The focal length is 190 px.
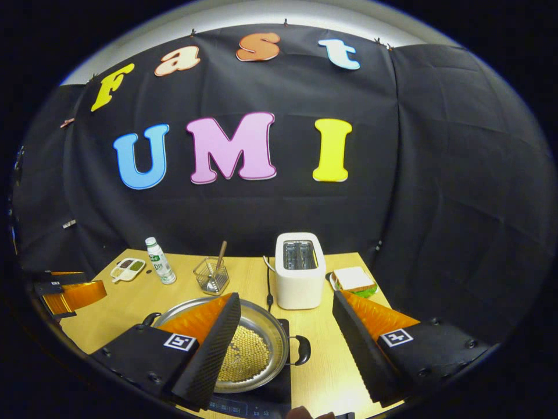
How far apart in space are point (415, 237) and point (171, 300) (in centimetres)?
110.3

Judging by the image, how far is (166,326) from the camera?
0.075m

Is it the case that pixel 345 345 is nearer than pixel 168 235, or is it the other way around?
pixel 345 345

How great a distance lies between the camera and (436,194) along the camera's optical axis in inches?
24.82

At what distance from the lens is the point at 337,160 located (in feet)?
2.586

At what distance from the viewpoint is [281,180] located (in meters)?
0.800

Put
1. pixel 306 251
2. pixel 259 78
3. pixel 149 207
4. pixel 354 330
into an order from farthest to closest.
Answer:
pixel 149 207, pixel 259 78, pixel 306 251, pixel 354 330

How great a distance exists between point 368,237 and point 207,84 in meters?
1.209

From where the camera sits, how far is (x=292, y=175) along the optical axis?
797mm

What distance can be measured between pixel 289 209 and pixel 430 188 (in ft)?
2.270

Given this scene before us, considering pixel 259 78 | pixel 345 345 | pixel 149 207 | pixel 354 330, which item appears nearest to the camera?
pixel 354 330

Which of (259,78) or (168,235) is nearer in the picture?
(259,78)

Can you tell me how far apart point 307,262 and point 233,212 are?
0.494m

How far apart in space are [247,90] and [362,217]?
89.7cm

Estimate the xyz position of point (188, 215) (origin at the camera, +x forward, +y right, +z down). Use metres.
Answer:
(0.830, -0.435, 0.031)

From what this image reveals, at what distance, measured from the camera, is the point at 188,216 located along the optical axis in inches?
32.69

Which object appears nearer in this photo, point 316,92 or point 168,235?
point 316,92

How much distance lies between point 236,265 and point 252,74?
95.5cm

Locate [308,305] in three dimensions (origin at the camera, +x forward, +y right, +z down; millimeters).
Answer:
(442, 79, 292)

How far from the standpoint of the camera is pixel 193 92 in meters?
0.627

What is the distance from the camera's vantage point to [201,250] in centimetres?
89.7

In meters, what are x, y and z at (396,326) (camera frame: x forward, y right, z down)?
(0.068, 0.064, 0.072)

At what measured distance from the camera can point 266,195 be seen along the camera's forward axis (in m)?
0.819
